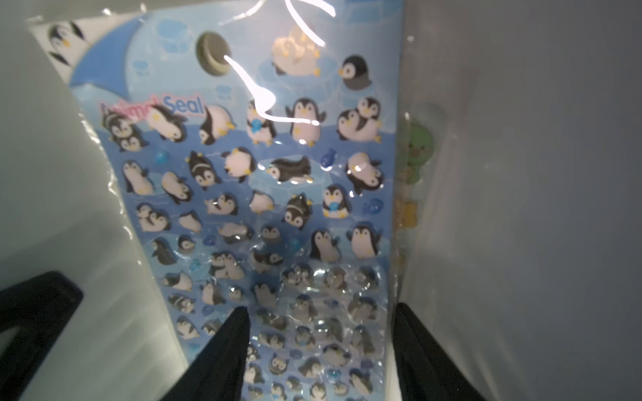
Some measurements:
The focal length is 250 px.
Depth-wise, how much farther is the spot at (397, 270) than the spot at (429, 372) (cm)? No need to be exact. -> 4
Report the point-to-point distance between the spot at (429, 372) and the penguin stickers at (267, 172). Report lengths in cm. No need to be exact. -> 7
Which one is closer up, the spot at (359, 347) or the spot at (128, 61)? -> spot at (128, 61)
Would the penguin stickers at (267, 172) be more than 17 cm from the camera in this shot? Reply YES or NO. -> NO
What's the z-distance of the spot at (180, 172) from the camera (cm)? No need to be exact. -> 8
